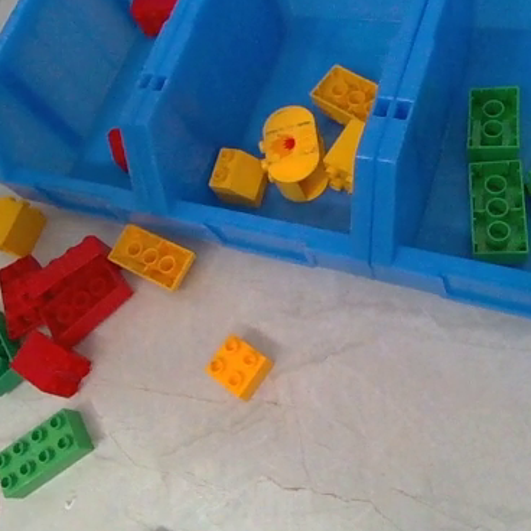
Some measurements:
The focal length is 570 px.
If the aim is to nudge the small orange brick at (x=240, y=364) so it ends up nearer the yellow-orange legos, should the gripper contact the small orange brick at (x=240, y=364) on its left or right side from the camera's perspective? left
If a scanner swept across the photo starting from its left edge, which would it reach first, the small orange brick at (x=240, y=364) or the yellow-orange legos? the small orange brick
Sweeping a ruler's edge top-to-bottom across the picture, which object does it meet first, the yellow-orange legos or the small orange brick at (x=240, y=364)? the yellow-orange legos
